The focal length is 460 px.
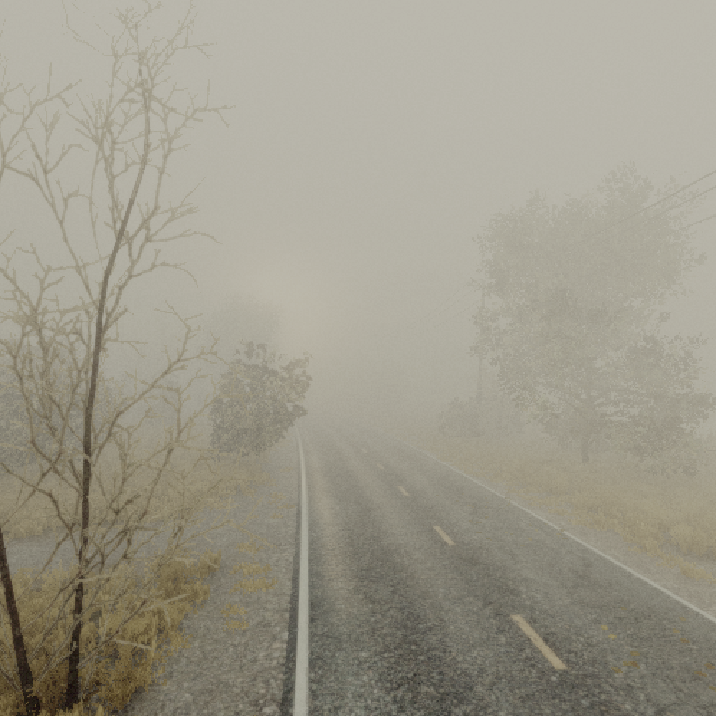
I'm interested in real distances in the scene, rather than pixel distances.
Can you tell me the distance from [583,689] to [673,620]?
3.27 meters

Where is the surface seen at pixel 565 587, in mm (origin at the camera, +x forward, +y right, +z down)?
(9573, 4107, 4514)

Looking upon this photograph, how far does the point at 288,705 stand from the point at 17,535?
11.0 meters

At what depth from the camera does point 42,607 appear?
8.56 m

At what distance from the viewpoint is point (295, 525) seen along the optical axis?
13.9 meters

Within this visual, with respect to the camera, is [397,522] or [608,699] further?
[397,522]

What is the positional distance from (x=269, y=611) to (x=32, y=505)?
10733 millimetres

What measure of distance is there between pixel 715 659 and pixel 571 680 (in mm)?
2554

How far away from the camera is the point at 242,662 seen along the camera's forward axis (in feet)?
24.1

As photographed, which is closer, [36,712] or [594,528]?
[36,712]

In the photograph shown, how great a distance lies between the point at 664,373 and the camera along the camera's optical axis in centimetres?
2112

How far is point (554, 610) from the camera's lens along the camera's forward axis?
338 inches

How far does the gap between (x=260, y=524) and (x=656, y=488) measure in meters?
15.0

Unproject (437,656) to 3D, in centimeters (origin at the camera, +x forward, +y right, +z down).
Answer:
(714, 116, 435)

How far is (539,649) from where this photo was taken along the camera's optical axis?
24.1 ft

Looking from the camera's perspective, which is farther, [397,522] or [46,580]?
[397,522]

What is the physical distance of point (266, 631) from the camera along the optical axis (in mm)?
8175

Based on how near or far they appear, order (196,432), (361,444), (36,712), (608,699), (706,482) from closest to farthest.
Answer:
(36,712)
(608,699)
(706,482)
(361,444)
(196,432)

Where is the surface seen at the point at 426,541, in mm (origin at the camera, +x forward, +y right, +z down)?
(12038, 1707, 4588)

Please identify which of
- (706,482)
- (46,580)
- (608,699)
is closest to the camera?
(608,699)

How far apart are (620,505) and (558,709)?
453 inches

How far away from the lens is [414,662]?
7010 mm
